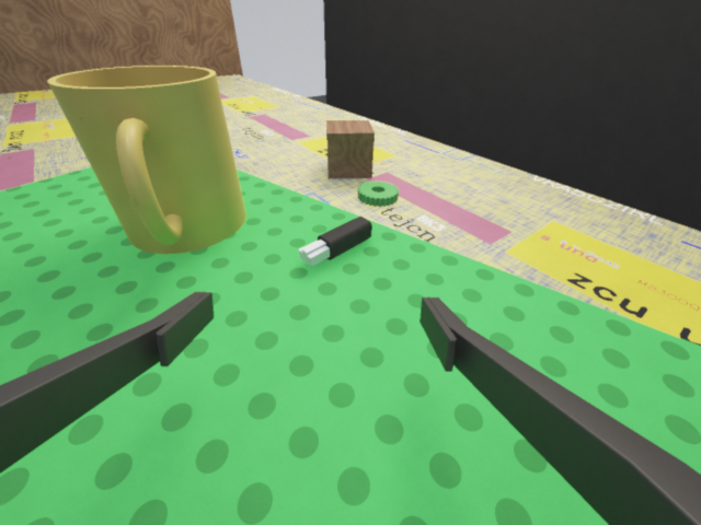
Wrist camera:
I'd like the distance from the camera to the surface at (684, 178). Use centimetres.
42.5 centimeters
I'd like the distance from the camera to the surface at (131, 10). Use centimetres.
61.4 centimeters
I'd like the distance from the camera to the gear at (378, 198). Use centimetres.
25.4 centimeters
I'd like the distance from the camera to the block at (349, 149). Use centimetres.
28.3 centimeters
I'd like the distance from the camera to the plug at (336, 241). Use centimetres.
19.4 centimeters
